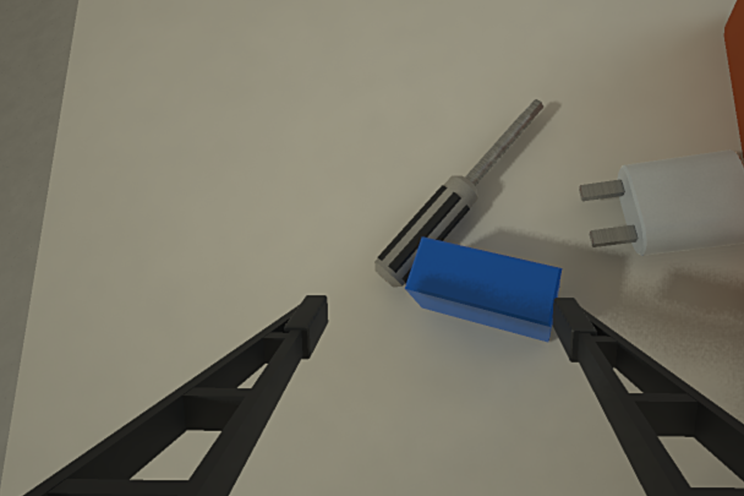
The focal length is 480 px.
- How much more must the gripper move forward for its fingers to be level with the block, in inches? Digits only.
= 1.0
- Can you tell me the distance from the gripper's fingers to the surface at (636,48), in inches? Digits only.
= 7.4
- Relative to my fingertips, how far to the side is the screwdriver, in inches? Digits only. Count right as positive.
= 0.1
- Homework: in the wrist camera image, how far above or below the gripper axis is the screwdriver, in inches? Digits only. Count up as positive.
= 0.8
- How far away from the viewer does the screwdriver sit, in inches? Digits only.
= 8.5
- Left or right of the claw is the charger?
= right
